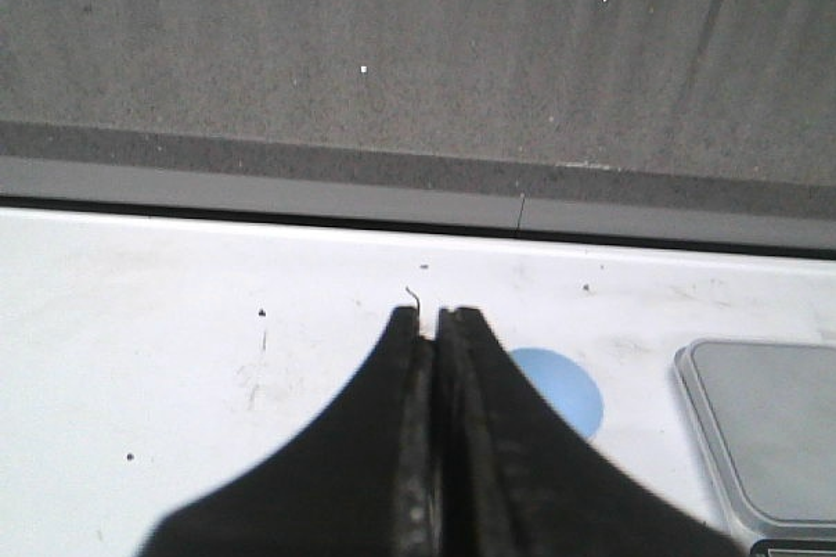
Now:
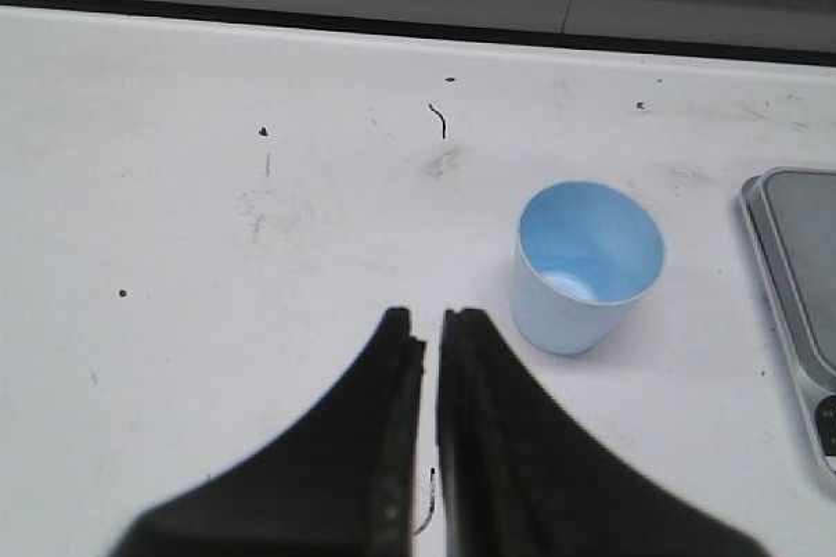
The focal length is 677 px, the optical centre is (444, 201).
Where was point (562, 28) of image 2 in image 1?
[517, 225]
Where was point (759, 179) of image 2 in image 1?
[686, 348]
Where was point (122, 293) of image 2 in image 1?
[129, 456]
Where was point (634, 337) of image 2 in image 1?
hidden
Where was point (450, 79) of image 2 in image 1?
[424, 266]
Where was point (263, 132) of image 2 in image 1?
[262, 313]
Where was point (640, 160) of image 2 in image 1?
[588, 334]
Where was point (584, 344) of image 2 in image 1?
hidden
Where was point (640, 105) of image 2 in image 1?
[586, 288]
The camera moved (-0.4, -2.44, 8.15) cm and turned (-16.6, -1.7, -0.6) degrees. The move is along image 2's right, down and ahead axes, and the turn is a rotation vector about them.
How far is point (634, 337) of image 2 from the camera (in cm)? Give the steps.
Match in image 1: hidden, so can't triangulate
Depth by eye ≈ 40.7 cm
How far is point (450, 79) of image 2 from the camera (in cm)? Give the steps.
Match in image 1: (424, 266)
Lens distortion: small
Corrected for the turn = (424, 266) rotated by (16.6, 1.7, 0.6) degrees = (444, 68)
Disparity in y = 68 − 79 = -11 px
Pixels from centre = 68 − 201 = -133 px
Depth = (focal length × move down − pixels from centre × move ahead) ÷ disparity = (677 × (-2.44) − (-133) × 8.15) ÷ (-11) = (-1651.88 − (-1083.95)) ÷ (-11) = -567.93 ÷ (-11) = 51.6 cm
